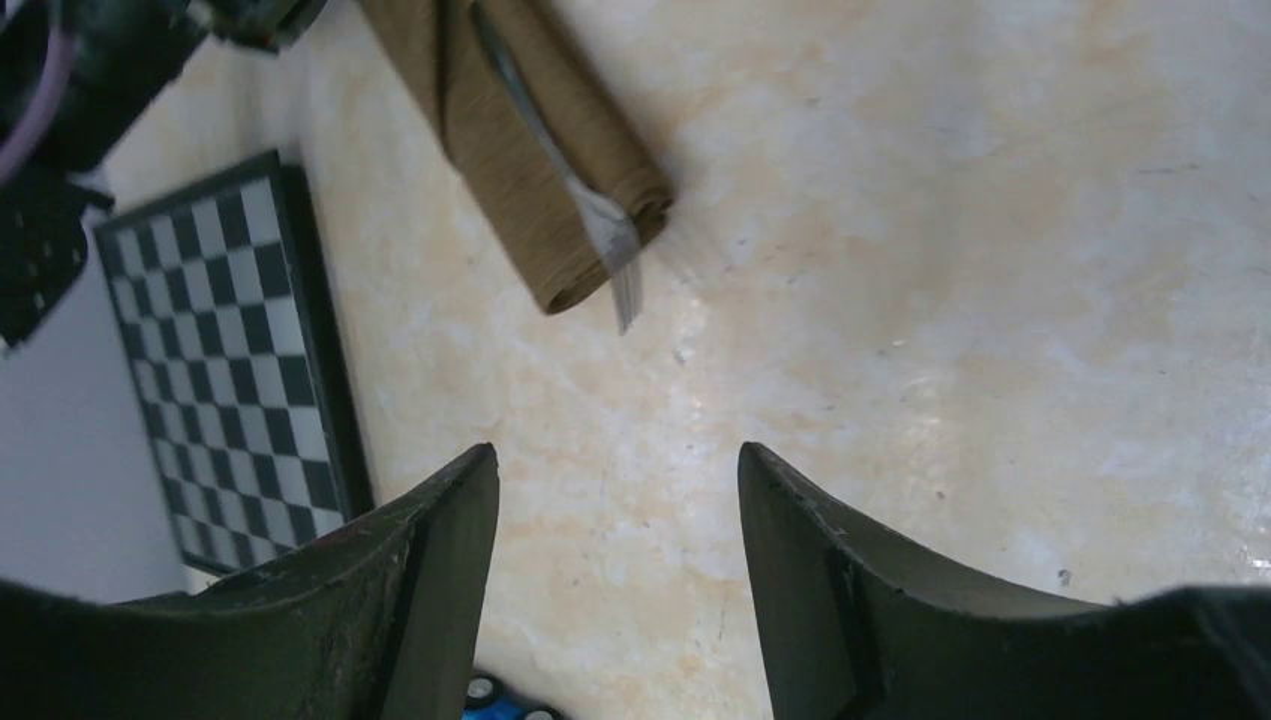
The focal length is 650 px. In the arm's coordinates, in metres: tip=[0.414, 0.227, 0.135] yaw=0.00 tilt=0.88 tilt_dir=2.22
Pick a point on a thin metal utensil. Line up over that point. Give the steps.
Thin metal utensil: at (606, 224)
Where the gripper would land: (813, 365)
Error right in the picture ≈ -0.080 m
Error up in the picture ≈ 0.051 m
Picture right, in the arm's axes = (cos(yaw), sin(yaw)) = (cos(0.00), sin(0.00)) = (1.000, 0.000)
Picture up, in the arm's axes = (-sin(yaw), cos(yaw)) = (0.000, 1.000)
Move = error right × picture right + error up × picture up = -0.080 × (1.000, 0.000) + 0.051 × (0.000, 1.000) = (-0.080, 0.051) m
New position = tip + move = (0.414, 0.227) + (-0.080, 0.051) = (0.334, 0.278) m
Distance to move = √((-0.080)² + 0.051²) = 0.095 m
Lined up already (within 0.02 m)? 0.095 ≥ 0.02, so no
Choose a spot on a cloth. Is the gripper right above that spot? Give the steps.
Cloth: at (426, 30)
Where the gripper would land: (813, 365)
Error right in the picture ≈ -0.171 m
Error up in the picture ≈ 0.135 m
Picture right, in the arm's axes = (cos(yaw), sin(yaw)) = (cos(0.00), sin(0.00)) = (1.000, 0.000)
Picture up, in the arm's axes = (-sin(yaw), cos(yaw)) = (0.000, 1.000)
Move = error right × picture right + error up × picture up = -0.171 × (1.000, 0.000) + 0.135 × (0.000, 1.000) = (-0.171, 0.135) m
New position = tip + move = (0.414, 0.227) + (-0.171, 0.135) = (0.243, 0.362) m
Distance to move = √((-0.171)² + 0.135²) = 0.218 m
Lined up (within 0.02 m)? 0.218 ≥ 0.02, so no
